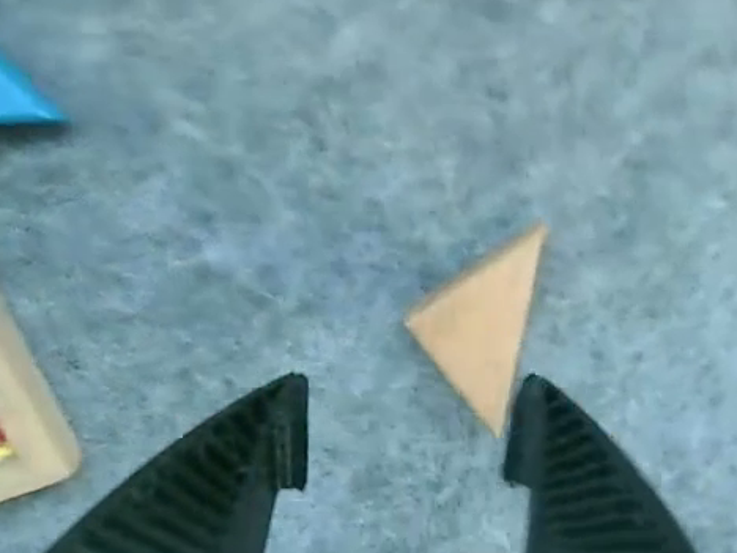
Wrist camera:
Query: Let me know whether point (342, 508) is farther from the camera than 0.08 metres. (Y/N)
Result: Y
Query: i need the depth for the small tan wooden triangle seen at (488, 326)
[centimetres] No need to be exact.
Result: 15 centimetres
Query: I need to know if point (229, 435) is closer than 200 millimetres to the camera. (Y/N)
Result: Y
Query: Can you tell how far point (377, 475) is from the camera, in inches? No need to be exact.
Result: 7 inches
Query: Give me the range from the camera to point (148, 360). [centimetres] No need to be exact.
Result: 16 centimetres
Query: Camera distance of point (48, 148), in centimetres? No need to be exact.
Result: 15 centimetres
